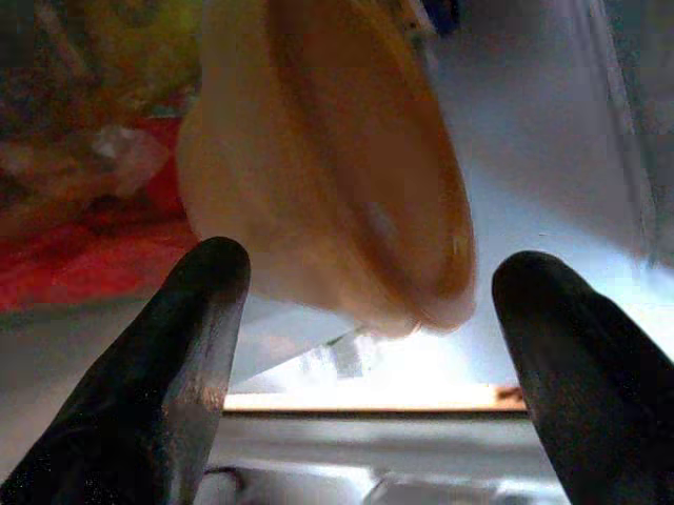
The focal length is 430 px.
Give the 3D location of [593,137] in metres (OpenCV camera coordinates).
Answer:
(0.220, -0.099, 0.372)

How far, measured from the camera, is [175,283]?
7.8cm

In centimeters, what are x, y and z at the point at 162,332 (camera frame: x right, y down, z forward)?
(-2.7, 1.2, 6.4)

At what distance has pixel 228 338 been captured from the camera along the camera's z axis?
8.7 centimetres

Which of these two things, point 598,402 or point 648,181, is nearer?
point 598,402

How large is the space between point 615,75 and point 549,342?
38.5 cm

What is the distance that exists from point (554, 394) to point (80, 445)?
74 millimetres

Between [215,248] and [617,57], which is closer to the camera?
[215,248]

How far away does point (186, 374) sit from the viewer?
6.4 cm

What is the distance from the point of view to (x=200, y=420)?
0.231ft

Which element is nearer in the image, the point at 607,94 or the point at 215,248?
the point at 215,248

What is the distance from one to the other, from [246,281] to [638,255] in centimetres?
38.4

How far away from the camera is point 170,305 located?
70 millimetres

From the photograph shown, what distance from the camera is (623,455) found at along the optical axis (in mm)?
60

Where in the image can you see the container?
(337, 158)

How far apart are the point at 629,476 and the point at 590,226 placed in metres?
0.369

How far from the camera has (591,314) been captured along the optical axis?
0.236ft

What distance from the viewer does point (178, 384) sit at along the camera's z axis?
0.202 ft
